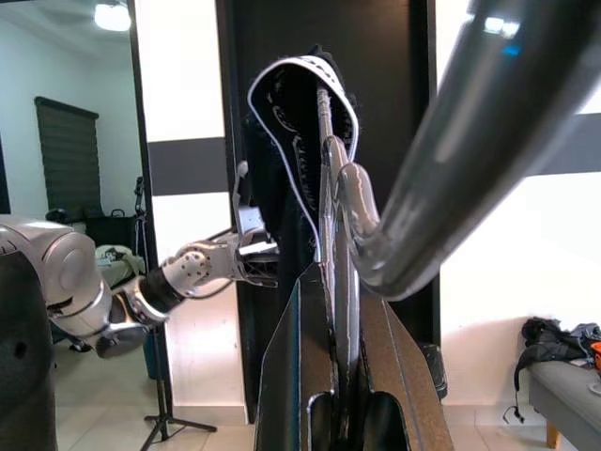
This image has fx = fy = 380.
Which is nearest the camera out of the spot at pixel [200, 248] and the spot at pixel [484, 103]?
the spot at pixel [484, 103]

Determine whether the spot at pixel [353, 289] or the spot at pixel [182, 294] is closer to the camera.
the spot at pixel [353, 289]

How far is the spot at pixel [266, 386] from where the picture was taken?
approx. 68 millimetres

I need the actual distance from the spot at pixel [484, 103] to the spot at pixel [331, 402], not the on-screen one.
approx. 51 millimetres

